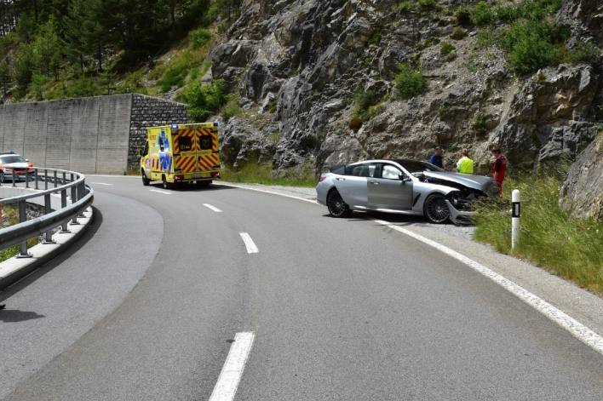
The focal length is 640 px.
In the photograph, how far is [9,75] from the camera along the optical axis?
73063 millimetres

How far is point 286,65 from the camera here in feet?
124

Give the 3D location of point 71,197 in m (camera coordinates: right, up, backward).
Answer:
(-5.59, 0.08, -15.55)

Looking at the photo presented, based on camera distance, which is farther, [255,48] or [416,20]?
[255,48]

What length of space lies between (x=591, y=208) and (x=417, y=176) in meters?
4.66

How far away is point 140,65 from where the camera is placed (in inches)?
2299

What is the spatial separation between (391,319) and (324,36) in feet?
95.4

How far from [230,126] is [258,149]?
3535 millimetres

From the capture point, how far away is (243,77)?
135ft

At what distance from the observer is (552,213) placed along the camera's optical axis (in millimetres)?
10976

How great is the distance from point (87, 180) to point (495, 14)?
930 inches

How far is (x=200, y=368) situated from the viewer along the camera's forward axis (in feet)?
15.8

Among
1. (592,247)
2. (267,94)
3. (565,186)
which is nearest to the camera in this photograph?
(592,247)

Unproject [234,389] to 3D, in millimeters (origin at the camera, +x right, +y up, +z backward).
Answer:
(-455, -1288, -4348)

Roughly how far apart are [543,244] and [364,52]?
22.5 m

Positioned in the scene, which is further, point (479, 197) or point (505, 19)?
point (505, 19)

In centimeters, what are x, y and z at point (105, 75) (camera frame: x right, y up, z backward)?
(-1700, 1084, -5525)

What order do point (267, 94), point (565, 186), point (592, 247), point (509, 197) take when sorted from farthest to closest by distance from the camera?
1. point (267, 94)
2. point (509, 197)
3. point (565, 186)
4. point (592, 247)

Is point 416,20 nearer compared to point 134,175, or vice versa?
point 416,20

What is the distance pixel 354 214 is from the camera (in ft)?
54.2

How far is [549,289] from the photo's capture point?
7293 millimetres

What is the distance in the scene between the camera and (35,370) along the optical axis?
16.0ft

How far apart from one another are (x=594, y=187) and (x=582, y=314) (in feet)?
16.0
